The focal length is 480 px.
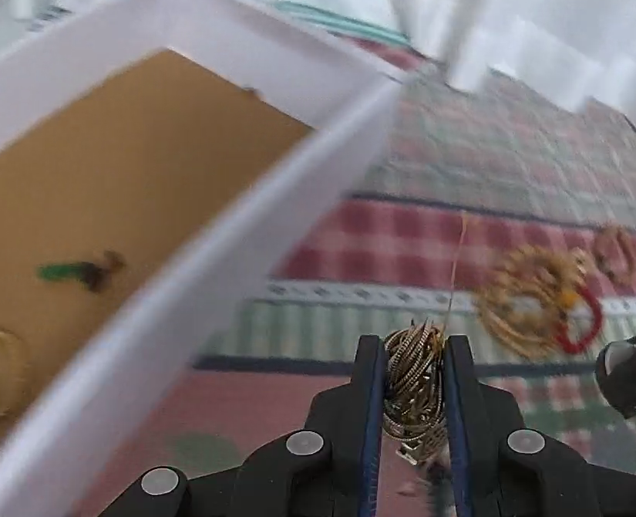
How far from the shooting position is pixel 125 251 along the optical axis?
0.360 m

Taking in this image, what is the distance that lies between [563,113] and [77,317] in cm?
62.4

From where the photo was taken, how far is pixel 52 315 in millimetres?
318

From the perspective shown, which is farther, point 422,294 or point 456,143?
point 456,143

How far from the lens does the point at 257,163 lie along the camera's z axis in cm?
43.3

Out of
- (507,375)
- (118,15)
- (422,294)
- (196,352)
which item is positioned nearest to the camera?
(196,352)

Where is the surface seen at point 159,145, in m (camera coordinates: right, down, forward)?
(-0.154, -0.104, 0.429)

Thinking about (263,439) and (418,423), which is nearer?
(418,423)

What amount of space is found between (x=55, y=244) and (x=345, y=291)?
9.65 inches

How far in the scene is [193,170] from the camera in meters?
0.418

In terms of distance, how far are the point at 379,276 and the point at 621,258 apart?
0.276 m

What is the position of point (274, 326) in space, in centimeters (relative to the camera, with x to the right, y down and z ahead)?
(-3.3, 5.0, 34.5)

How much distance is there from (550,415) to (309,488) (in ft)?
1.066

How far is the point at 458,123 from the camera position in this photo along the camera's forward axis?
51.7cm

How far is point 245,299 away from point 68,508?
20.0cm

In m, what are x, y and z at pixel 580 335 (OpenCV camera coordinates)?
(0.230, 0.072, 0.372)

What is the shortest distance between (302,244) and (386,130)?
13.2 cm

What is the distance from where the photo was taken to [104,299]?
0.335m

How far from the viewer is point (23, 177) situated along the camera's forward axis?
382 mm

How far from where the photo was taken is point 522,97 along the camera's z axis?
0.575 m

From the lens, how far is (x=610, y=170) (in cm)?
51.8

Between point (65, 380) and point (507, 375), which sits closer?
point (65, 380)

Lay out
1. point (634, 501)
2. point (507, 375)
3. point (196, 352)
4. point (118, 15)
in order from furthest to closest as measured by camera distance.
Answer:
point (118, 15), point (507, 375), point (196, 352), point (634, 501)
